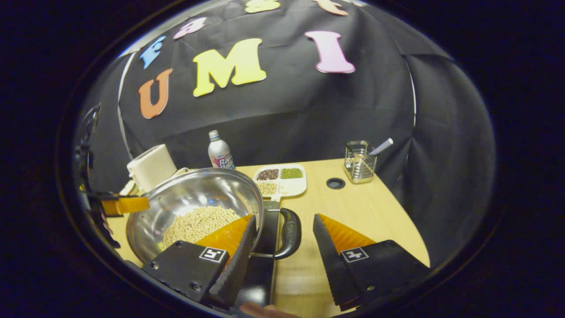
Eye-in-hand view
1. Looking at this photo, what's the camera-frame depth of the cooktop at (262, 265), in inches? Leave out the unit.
6.2
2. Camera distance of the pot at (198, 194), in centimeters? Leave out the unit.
25.5
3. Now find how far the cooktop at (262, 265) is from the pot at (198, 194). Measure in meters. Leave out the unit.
0.205
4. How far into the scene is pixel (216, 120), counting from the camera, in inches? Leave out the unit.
22.7
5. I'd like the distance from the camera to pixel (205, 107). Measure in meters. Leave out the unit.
0.548
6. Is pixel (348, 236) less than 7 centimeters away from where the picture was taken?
No.
